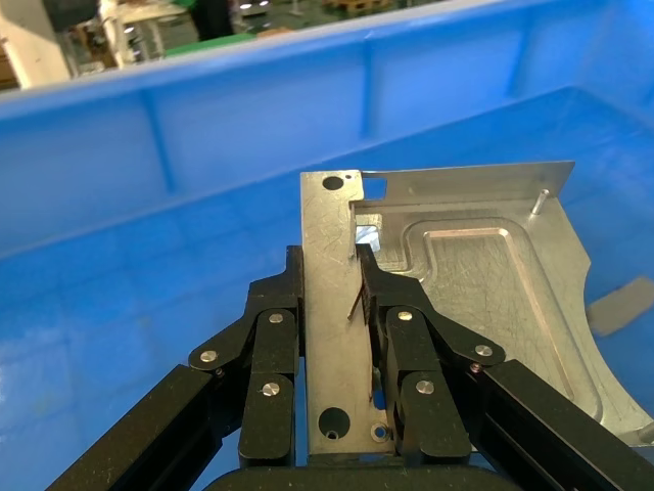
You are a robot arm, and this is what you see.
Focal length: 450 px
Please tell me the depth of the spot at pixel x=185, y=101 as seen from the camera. Approximately 27.3 cm.
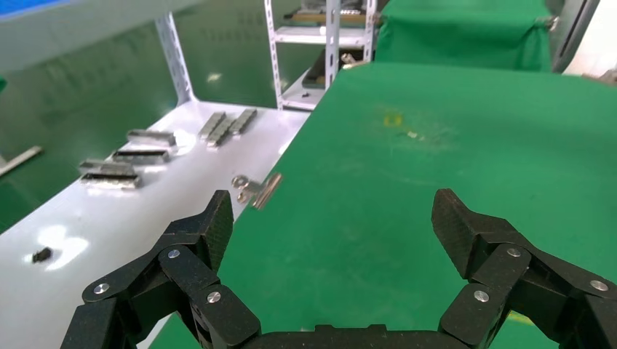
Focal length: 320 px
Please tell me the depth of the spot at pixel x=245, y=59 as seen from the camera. Approximately 311.4 cm.
